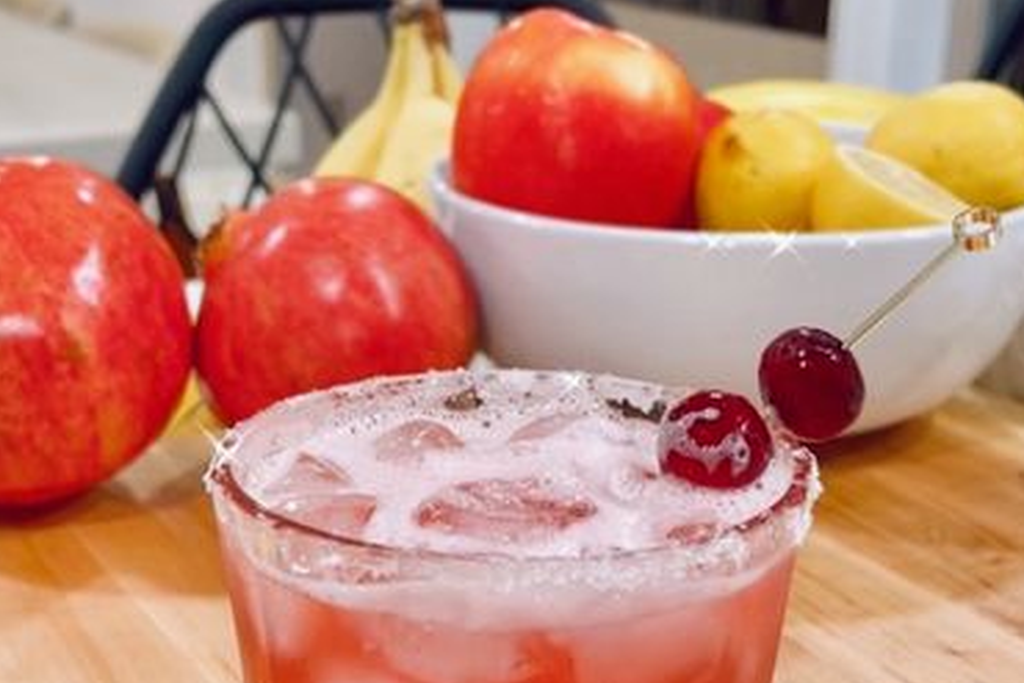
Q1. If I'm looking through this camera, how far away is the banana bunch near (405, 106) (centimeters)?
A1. roughly 104.5 cm

